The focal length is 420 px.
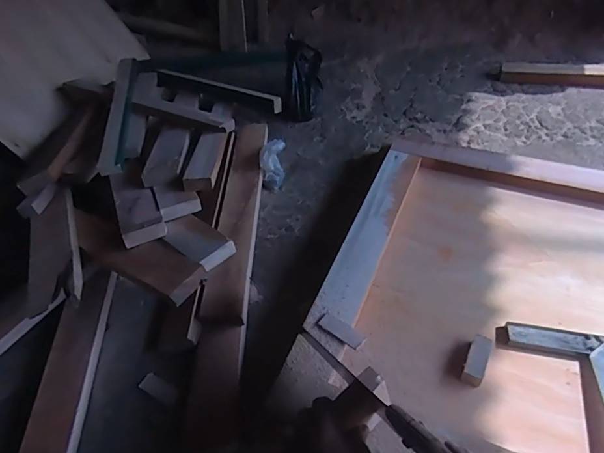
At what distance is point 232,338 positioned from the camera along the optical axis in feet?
2.416

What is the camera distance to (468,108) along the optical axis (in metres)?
1.290

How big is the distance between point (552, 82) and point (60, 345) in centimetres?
154.2

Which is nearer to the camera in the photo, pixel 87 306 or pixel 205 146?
pixel 87 306

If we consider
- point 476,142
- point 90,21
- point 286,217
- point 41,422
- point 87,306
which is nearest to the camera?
point 41,422

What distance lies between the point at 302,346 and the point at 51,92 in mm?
1215

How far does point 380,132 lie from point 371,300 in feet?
2.004

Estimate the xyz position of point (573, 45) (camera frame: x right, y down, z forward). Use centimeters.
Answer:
(96.6, -64.5, 147.8)

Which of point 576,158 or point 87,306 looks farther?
point 576,158

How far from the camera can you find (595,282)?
75.0 cm

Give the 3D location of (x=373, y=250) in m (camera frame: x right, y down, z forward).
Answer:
(0.137, 0.046, 0.791)

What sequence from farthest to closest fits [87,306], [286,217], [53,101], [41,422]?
[53,101]
[286,217]
[87,306]
[41,422]

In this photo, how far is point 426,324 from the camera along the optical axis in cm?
72.4

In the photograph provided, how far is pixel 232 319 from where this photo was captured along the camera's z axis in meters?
0.755

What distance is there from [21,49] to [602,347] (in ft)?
5.771

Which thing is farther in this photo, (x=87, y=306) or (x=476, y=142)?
(x=476, y=142)

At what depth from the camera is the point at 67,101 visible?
134.4cm

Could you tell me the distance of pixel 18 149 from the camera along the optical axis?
1.198 metres

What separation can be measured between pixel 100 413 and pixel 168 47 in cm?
146.7

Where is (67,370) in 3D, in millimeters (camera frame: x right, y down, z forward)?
(-419, 256, 742)

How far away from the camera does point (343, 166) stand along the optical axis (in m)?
1.110

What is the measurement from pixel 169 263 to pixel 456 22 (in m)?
1.507

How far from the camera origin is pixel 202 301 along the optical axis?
0.777m
